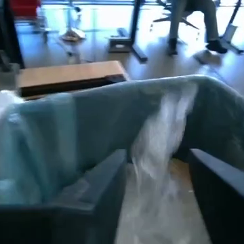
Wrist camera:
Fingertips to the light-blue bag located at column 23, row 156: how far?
Close to 116 millimetres.
